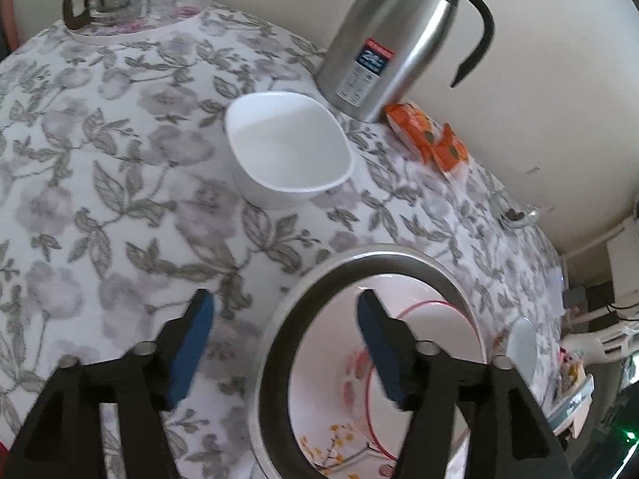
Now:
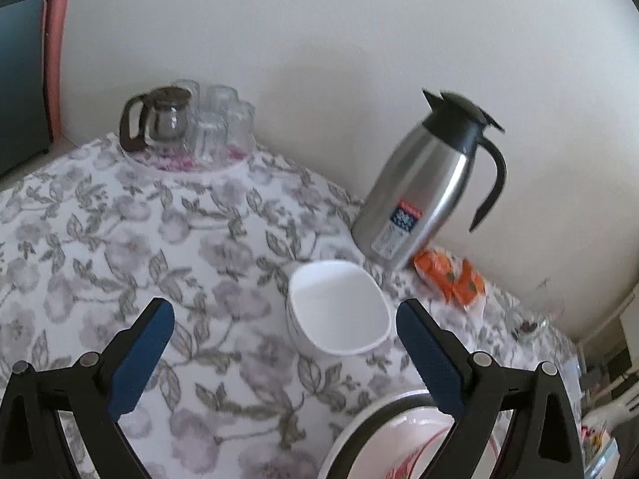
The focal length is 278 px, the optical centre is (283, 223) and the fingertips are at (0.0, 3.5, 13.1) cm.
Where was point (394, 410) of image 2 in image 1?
[355, 274]
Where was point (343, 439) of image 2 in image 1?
[289, 303]
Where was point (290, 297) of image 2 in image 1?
[228, 132]
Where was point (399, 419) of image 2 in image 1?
[362, 285]
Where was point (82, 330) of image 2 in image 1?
[18, 207]
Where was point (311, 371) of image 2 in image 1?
[259, 221]
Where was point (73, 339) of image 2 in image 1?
[10, 220]
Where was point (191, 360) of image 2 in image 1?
[122, 215]
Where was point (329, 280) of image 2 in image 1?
[278, 113]
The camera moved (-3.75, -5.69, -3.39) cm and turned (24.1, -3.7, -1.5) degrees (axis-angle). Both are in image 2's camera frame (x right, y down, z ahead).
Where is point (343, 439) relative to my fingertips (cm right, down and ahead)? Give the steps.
Same point in image 1: (289, 303)
Lens distortion: too large to triangulate
Estimated depth ~ 17.3 cm
Right of the camera ~ 5.0 cm
Down from the camera ~ 17.8 cm
Offset = (right, down, depth) - fingertips = (5.0, 17.8, 17.3) - (0.0, 3.5, 13.1) = (5.0, 14.3, 4.2) cm
Between the fingers? no
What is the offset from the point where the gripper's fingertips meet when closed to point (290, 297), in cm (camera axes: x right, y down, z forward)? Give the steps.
Same point in image 1: (228, 132)
Lens distortion: too large to triangulate
Estimated depth ~ 26.3 cm
Right of the camera ~ 0.7 cm
Down from the camera ~ 7.2 cm
Offset = (right, down, depth) - fingertips = (0.7, 7.2, 26.3) - (0.0, 3.5, 13.1) = (0.7, 3.7, 13.2) cm
Between the fingers? no
